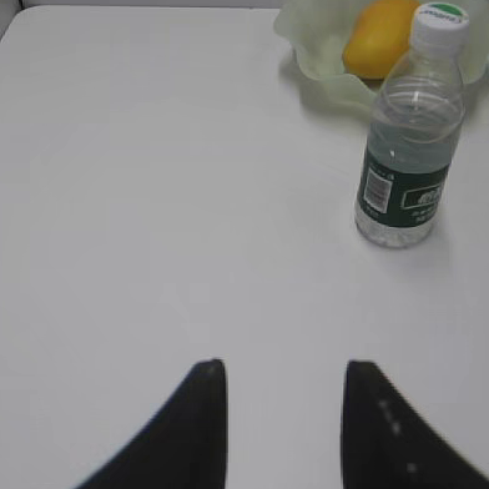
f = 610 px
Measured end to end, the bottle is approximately 17.1 cm.
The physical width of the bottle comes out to 5.4 cm.
